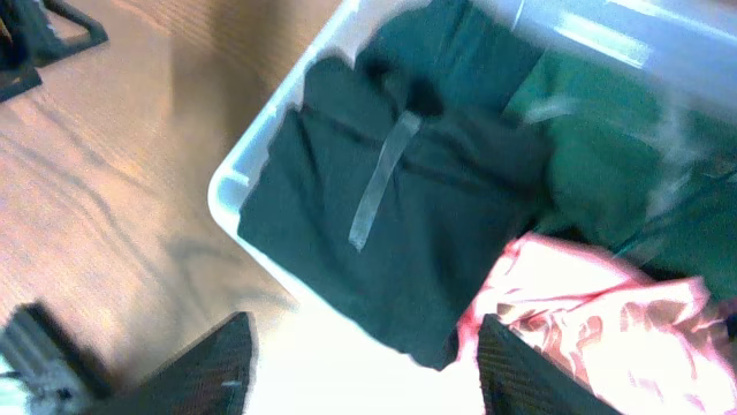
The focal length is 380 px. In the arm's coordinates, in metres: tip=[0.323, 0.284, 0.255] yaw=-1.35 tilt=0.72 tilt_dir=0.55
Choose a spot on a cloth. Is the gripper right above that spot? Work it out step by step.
Cloth: pixel (403, 284)
Where the gripper would land: (426, 318)
Offset right in the picture ~ -0.012 m
Offset up in the picture ~ 0.019 m
Picture right, in the arm's axes = (cos(yaw), sin(yaw)) = (cos(-1.35), sin(-1.35)) = (0.219, -0.976)
Picture up, in the arm's axes = (-sin(yaw), cos(yaw)) = (0.976, 0.219)
Move = offset right * picture right + offset up * picture up = -0.012 * (0.219, -0.976) + 0.019 * (0.976, 0.219) = (0.016, 0.016) m
New position = tip + move = (0.323, 0.284) + (0.016, 0.016) = (0.339, 0.300) m
Distance to move = sqrt(0.016**2 + 0.016**2) = 0.023 m
Lined up (within 0.02 m)? 0.023 >= 0.02, so no
